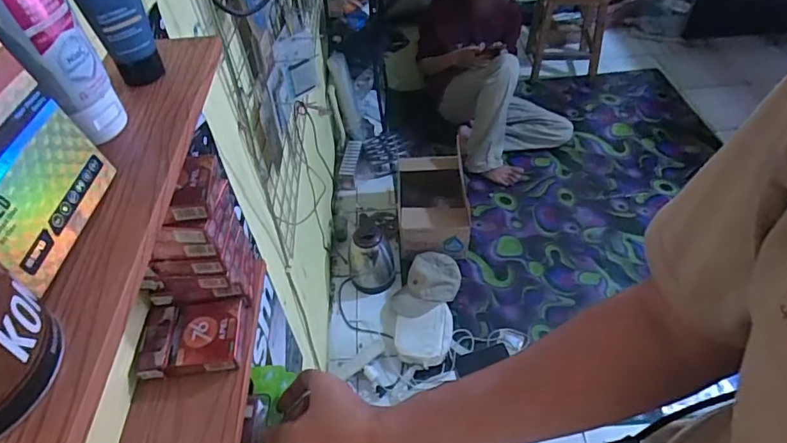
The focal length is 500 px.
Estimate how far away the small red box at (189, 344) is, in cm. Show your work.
Edges: (139, 346), (240, 334)
Actual size ≈ 9.4 cm
Size in the image = √((240 − 139)² + (346 − 334)²) = 102 px
Distance from the camera = focal length × actual size / size in the image = 500 × 9.4 / 102 = 46.1 cm
